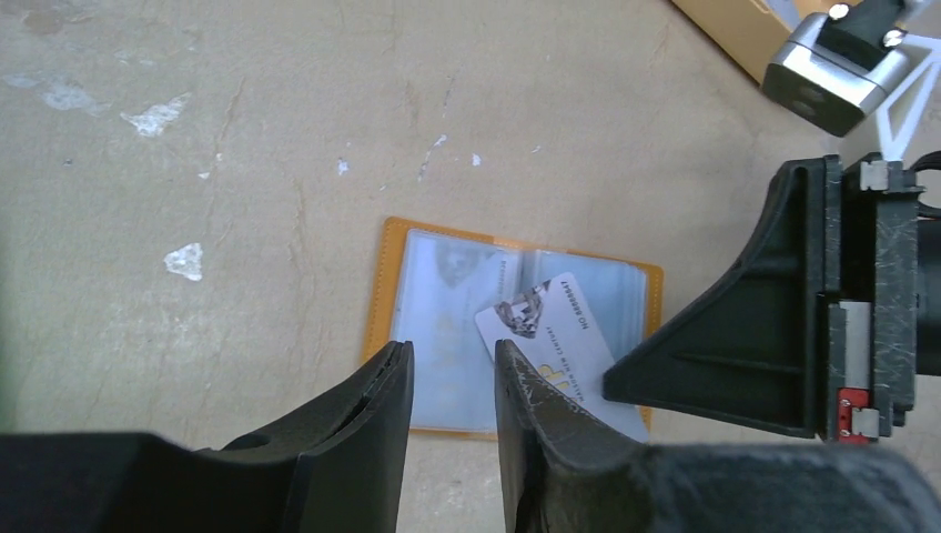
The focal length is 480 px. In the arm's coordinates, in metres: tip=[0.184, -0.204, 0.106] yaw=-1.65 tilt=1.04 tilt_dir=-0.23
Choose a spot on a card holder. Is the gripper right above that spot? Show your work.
Card holder: pixel (448, 271)
Going straight down, the gripper lands at: (411, 355)
Offset right in the image: about 0.016 m
Offset up in the image: about 0.041 m
Image right, in the arm's axes = (cos(yaw), sin(yaw)) = (cos(-1.65), sin(-1.65)) = (-0.079, -0.997)
Image up, in the arm's axes = (-sin(yaw), cos(yaw)) = (0.997, -0.079)
Move = offset right * image right + offset up * image up = 0.016 * (-0.079, -0.997) + 0.041 * (0.997, -0.079) = (0.040, -0.019) m
New position = tip + move = (0.184, -0.204) + (0.040, -0.019) = (0.224, -0.223) m
Length of the move = sqrt(0.040^2 + (-0.019)^2) = 0.044 m
Lined up (within 0.02 m)? 0.044 >= 0.02, so no
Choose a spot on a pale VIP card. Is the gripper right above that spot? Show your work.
Pale VIP card: pixel (544, 319)
Going straight down, the gripper lands at: (411, 355)
Offset right in the image: about 0.061 m
Offset up in the image: about 0.017 m
Image right, in the arm's axes = (cos(yaw), sin(yaw)) = (cos(-1.65), sin(-1.65)) = (-0.079, -0.997)
Image up, in the arm's axes = (-sin(yaw), cos(yaw)) = (0.997, -0.079)
Move = offset right * image right + offset up * image up = 0.061 * (-0.079, -0.997) + 0.017 * (0.997, -0.079) = (0.012, -0.062) m
New position = tip + move = (0.184, -0.204) + (0.012, -0.062) = (0.196, -0.266) m
Length of the move = sqrt(0.012^2 + (-0.062)^2) = 0.063 m
Lined up (within 0.02 m)? 0.063 >= 0.02, so no
